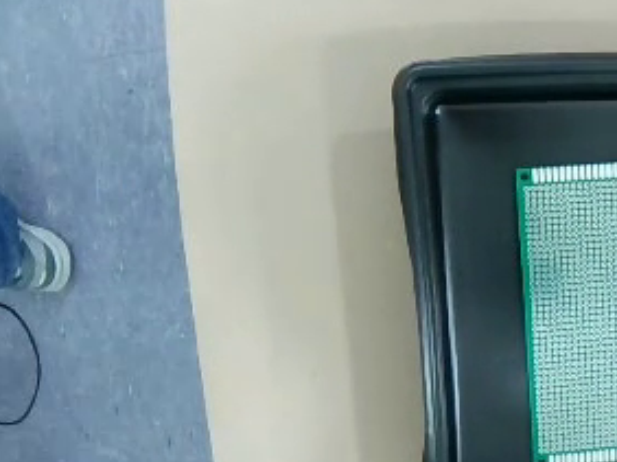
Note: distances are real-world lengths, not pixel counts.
Measured point to point, the point at <576, 290> and the point at <587, 44> are 0.091m apart.
The distance from the camera to the point at <14, 397> exceeds that to the point at <416, 259> by 1.035m.
The estimated depth of the point at <270, 338> from the camera is 0.301m.
The estimated depth of the point at <587, 44> from the camera is 0.270m.
The depth of the point at <252, 439> is 0.308m.
The distance between the lens and the point at <576, 290> is 0.280m.
The z-distance from the camera to the point at <344, 268> is 0.294m.
